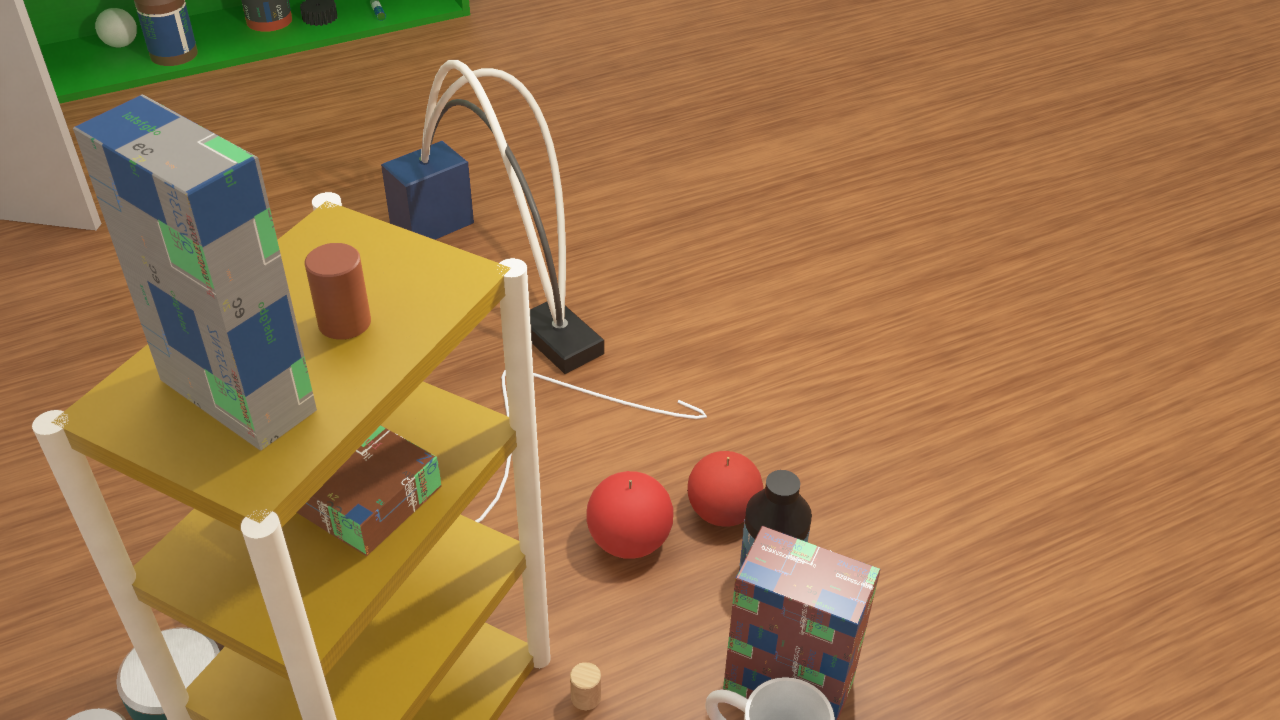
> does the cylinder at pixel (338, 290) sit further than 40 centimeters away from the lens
yes
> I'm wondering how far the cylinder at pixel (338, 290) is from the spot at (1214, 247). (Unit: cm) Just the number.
123
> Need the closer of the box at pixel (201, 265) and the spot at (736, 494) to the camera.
box at pixel (201, 265)
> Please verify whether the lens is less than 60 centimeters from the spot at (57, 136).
no
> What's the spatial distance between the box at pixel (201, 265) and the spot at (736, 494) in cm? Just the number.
67
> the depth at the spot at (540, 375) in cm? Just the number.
136
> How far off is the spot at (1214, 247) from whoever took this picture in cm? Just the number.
155
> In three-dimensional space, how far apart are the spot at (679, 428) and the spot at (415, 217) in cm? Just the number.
44
